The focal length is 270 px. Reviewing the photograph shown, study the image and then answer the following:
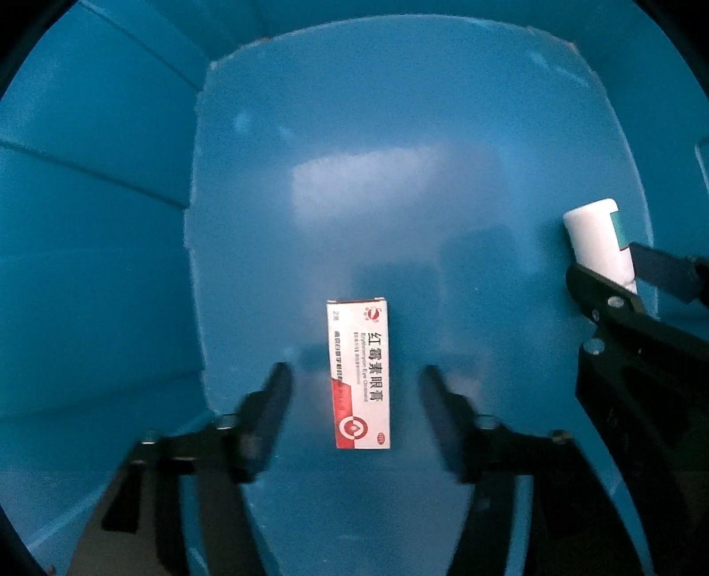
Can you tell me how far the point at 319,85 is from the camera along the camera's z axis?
0.461 feet

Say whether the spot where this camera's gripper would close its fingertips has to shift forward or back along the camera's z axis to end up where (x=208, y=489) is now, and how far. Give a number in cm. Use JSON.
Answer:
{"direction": "back", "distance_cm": 8.2}

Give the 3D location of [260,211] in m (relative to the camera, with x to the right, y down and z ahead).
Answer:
(-0.055, -0.051, 0.150)

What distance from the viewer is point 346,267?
144 mm

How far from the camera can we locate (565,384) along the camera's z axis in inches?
4.99

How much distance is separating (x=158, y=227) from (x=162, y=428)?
130mm

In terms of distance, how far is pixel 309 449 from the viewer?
15.4 centimetres

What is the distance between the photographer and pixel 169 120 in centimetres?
13.9

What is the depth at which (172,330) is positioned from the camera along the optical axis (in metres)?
0.147

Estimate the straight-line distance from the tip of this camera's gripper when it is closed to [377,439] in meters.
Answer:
0.039

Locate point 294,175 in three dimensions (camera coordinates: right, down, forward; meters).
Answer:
(-0.034, -0.071, 0.145)

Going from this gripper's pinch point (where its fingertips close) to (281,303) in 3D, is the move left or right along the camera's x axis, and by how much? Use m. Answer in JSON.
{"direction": "left", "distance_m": 0.040}

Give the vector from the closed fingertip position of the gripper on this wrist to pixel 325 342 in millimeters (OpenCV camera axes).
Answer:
(-15, -10, 18)

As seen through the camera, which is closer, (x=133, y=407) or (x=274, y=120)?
(x=133, y=407)

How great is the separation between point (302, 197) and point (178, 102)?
15.0 cm

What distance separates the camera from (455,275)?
0.444 ft

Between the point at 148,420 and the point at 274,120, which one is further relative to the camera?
the point at 274,120

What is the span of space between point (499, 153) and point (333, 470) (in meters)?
0.221

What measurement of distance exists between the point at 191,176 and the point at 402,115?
15.1 cm

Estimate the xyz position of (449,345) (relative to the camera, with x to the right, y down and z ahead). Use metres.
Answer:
(0.051, 0.026, 0.138)

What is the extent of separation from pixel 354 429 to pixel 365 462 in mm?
43

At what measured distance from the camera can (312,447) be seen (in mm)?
154

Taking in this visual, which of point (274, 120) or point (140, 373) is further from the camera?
point (274, 120)

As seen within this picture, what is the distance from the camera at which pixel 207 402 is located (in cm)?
16.4

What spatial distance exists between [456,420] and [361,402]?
0.055 metres
